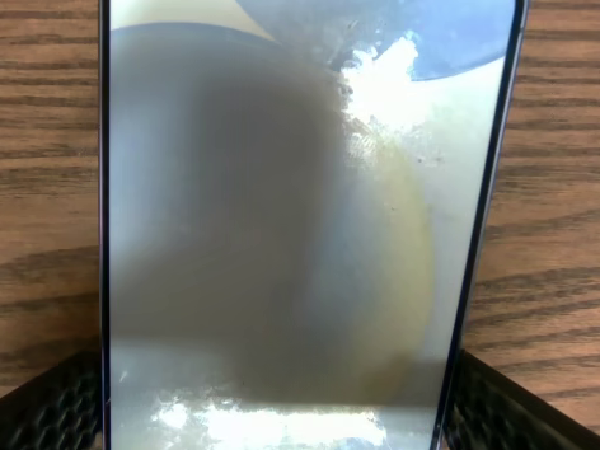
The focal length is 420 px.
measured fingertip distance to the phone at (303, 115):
0.059 metres
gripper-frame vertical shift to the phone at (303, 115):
up: 0.058 metres
